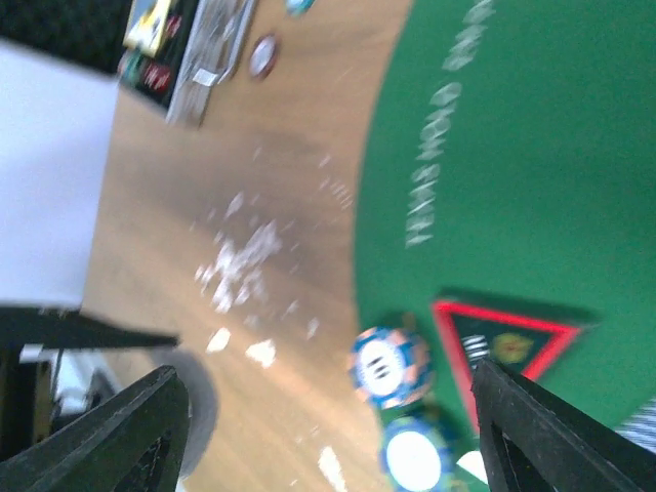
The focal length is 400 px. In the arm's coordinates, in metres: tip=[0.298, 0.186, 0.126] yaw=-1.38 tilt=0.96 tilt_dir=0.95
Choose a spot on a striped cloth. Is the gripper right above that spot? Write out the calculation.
Striped cloth: pixel (639, 429)
Spot straight below the gripper: (505, 355)
Gap right in the picture ≈ 0.041 m
Gap up in the picture ≈ -0.024 m
Picture right, in the arm's axes = (cos(yaw), sin(yaw)) = (cos(-1.38), sin(-1.38)) = (0.190, -0.982)
Picture up, in the arm's axes = (-sin(yaw), cos(yaw)) = (0.982, 0.190)
Move = gap right × picture right + gap up × picture up = 0.041 × (0.190, -0.982) + (-0.024) × (0.982, 0.190) = (-0.016, -0.045) m
Target = tip + move = (0.298, 0.186) + (-0.016, -0.045) = (0.282, 0.141) m
Length of the move = √((-0.016)² + (-0.045)²) = 0.048 m
Lined up (within 0.02 m)? 0.048 ≥ 0.02, so no
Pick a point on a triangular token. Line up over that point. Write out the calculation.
Triangular token: pixel (527, 343)
Spot straight below the gripper: (505, 355)
Gap right in the picture ≈ 0.009 m
Gap up in the picture ≈ 0.005 m
Picture right, in the arm's axes = (cos(yaw), sin(yaw)) = (cos(-1.38), sin(-1.38)) = (0.190, -0.982)
Picture up, in the arm's axes = (-sin(yaw), cos(yaw)) = (0.982, 0.190)
Move = gap right × picture right + gap up × picture up = 0.009 × (0.190, -0.982) + 0.005 × (0.982, 0.190) = (0.007, -0.008) m
Target = tip + move = (0.298, 0.186) + (0.007, -0.008) = (0.305, 0.178) m
Length of the move = √(0.007² + (-0.008)²) = 0.011 m
Lined up before the move (within 0.02 m)? 0.011 < 0.02, so yes
